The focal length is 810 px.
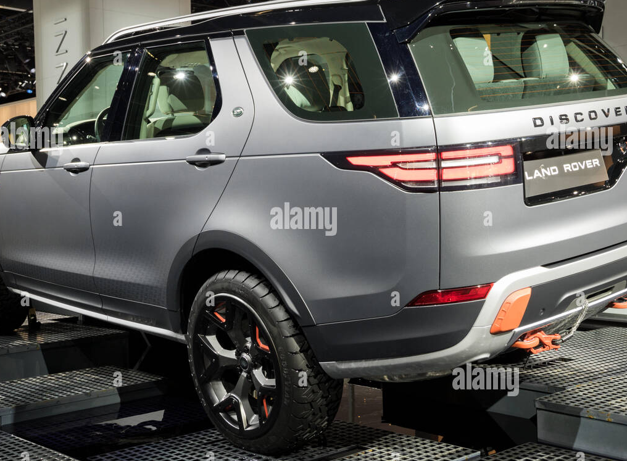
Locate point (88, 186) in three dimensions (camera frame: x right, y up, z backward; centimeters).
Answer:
(-107, 21, -385)

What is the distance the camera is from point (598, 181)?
2977 mm

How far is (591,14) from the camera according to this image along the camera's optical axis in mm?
3289

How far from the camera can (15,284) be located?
4630 millimetres

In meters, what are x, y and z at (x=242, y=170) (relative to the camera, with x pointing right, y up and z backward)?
(-0.27, 0.23, -3.05)

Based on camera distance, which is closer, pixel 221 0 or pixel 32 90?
pixel 221 0

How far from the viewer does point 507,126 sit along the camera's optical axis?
2686 millimetres

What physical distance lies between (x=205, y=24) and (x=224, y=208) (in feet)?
2.73

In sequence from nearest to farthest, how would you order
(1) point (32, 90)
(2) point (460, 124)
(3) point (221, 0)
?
(2) point (460, 124) → (3) point (221, 0) → (1) point (32, 90)

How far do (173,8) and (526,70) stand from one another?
8361 mm

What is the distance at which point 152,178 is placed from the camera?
345cm

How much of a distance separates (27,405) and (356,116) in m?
2.26

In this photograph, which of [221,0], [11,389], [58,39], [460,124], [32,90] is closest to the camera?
[460,124]

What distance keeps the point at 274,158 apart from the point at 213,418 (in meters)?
1.12

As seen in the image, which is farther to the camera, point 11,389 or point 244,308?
point 11,389

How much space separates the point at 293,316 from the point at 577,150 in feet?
3.86

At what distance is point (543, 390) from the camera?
12.2ft

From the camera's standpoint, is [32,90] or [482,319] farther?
[32,90]

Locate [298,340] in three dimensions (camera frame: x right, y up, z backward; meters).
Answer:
(-0.06, -0.40, -2.94)

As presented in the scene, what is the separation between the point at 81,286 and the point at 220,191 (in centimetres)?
125

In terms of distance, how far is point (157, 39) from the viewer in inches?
143

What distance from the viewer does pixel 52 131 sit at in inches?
172

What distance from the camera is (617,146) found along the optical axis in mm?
3076
